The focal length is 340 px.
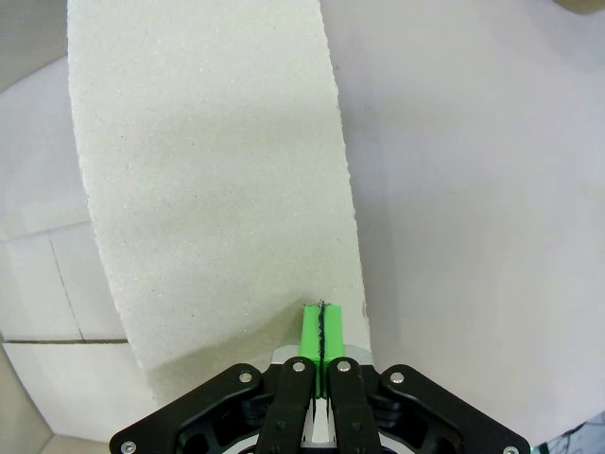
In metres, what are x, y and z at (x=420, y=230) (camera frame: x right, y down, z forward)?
(0.073, -0.003, 0.206)

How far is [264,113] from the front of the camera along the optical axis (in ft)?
0.41

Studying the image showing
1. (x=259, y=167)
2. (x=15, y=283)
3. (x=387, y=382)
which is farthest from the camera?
(x=15, y=283)

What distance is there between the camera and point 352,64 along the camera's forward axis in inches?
7.26

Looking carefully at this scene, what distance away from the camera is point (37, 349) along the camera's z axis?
0.773ft

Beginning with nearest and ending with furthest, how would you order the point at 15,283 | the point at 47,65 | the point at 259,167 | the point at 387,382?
the point at 387,382 < the point at 259,167 < the point at 47,65 < the point at 15,283

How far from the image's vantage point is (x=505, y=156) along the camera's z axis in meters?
0.19

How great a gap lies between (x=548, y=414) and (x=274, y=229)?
1.102ft

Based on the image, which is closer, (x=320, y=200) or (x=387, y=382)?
(x=387, y=382)

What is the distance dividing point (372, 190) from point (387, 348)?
110 millimetres

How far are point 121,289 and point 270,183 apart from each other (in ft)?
0.23

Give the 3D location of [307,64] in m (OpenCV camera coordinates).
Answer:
(0.002, -0.069, 0.127)

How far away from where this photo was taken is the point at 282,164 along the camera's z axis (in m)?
0.13

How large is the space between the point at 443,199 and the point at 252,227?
0.432 ft

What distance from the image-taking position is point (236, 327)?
133 mm

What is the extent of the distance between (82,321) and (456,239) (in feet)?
0.92

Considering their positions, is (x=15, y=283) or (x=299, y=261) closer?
(x=299, y=261)

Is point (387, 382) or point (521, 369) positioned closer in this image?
point (387, 382)

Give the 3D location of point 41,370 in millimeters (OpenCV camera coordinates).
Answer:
(-252, 129, 241)

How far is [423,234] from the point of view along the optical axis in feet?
0.68

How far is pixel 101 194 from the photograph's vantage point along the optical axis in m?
0.11

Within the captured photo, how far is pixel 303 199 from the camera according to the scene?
13.1 cm

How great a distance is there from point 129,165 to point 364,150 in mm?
133
